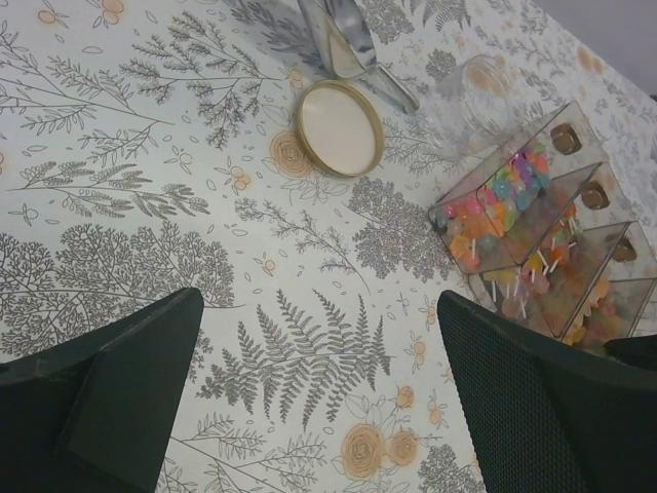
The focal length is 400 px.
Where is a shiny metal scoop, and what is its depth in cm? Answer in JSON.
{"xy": [336, 21], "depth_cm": 32.6}
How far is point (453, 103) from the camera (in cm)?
43.7
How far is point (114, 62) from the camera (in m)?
0.264
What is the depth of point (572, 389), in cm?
7.0
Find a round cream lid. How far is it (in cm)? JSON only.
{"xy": [339, 123], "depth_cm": 34.9}
